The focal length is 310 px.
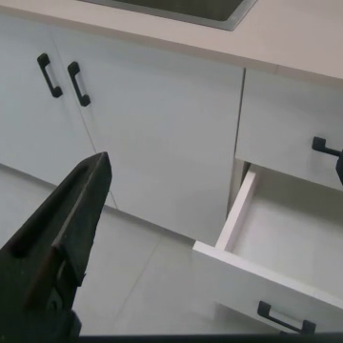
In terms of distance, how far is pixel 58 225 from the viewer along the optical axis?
0.300 feet

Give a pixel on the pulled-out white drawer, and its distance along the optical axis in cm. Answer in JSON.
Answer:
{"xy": [229, 226], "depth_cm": 60.0}

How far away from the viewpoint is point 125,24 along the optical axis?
0.481 m

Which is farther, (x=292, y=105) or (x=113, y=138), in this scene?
(x=113, y=138)

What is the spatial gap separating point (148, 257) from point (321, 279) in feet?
1.770

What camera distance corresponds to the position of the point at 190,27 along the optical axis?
46.7 centimetres

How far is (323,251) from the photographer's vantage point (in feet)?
2.149

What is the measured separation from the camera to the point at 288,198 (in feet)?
2.426

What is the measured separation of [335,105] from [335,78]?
0.056 metres

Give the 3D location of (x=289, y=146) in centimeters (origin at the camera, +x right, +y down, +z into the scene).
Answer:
(20.5, -4.4, 52.5)

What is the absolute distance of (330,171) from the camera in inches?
20.78

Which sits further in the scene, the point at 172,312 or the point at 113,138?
the point at 172,312

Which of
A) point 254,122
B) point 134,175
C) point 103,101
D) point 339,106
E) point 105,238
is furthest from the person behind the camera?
point 105,238

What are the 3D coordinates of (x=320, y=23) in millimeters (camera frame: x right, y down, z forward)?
(239, -239, 479)

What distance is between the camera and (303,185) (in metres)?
0.760

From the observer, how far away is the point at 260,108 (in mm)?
492

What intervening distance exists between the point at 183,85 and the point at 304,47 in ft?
0.646

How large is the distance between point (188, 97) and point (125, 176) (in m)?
0.357
